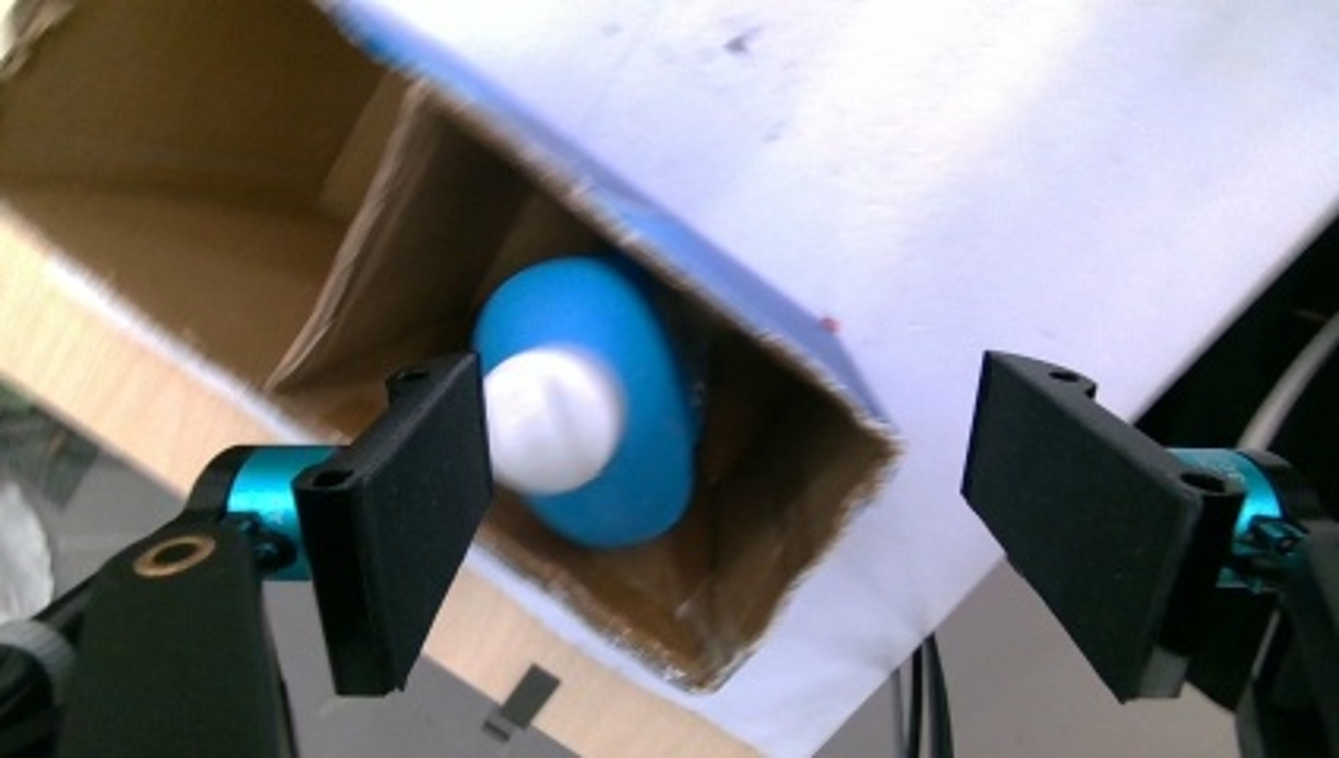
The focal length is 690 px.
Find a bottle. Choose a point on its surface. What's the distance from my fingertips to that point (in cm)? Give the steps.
Where the fingertips would meet: at (728, 424), depth ~ 11.4 cm
Bottle: at (588, 383), depth ~ 14.9 cm
Ahead = object depth - fingertip depth = 14.9 - 11.4 = 3.5 cm
Right of the fingertips ~ -2.7 cm
Down from the fingertips ~ -0.6 cm
Distance = sqrt(ahead**2 + right**2 + down**2) = sqrt(3.5**2 + (-2.7)**2 + (-0.6)**2) = 4.5 cm
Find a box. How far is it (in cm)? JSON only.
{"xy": [304, 197], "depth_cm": 32.8}
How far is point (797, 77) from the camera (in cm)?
30.8
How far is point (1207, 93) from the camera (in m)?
0.294
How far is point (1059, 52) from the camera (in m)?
0.296
